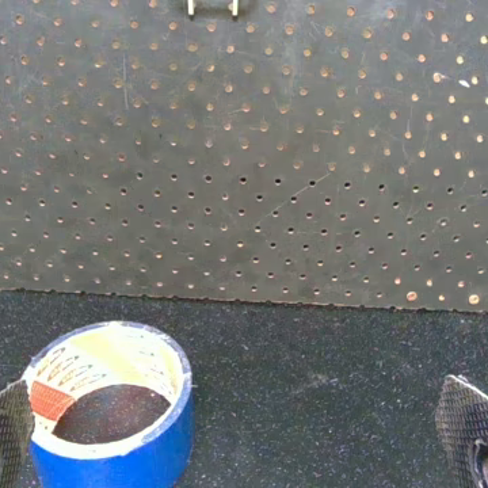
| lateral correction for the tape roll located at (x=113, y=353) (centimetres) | left by 7.9 |
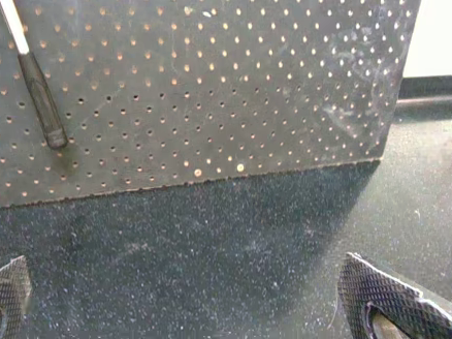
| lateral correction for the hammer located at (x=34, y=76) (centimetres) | left by 13.6 |
